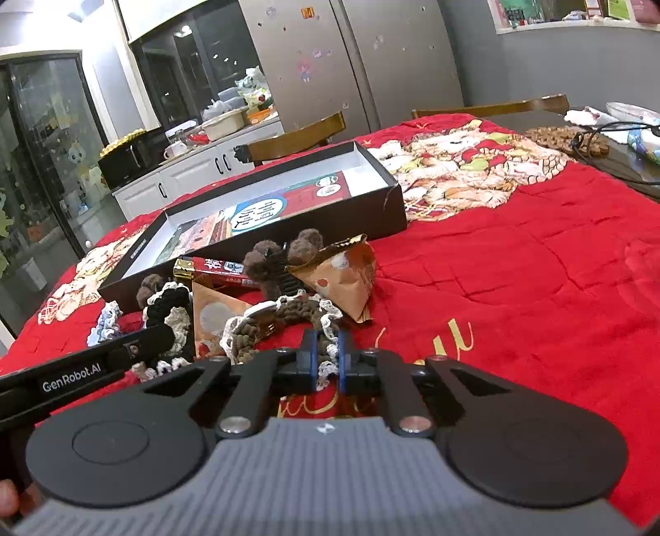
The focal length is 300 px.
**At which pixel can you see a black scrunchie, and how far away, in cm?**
[166, 313], 20 centimeters

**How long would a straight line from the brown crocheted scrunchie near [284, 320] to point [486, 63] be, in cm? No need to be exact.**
145

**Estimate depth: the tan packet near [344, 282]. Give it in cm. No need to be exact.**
18

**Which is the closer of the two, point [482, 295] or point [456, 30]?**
point [482, 295]

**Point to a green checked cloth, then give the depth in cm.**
Can't see any green checked cloth.

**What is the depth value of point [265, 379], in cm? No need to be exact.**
8

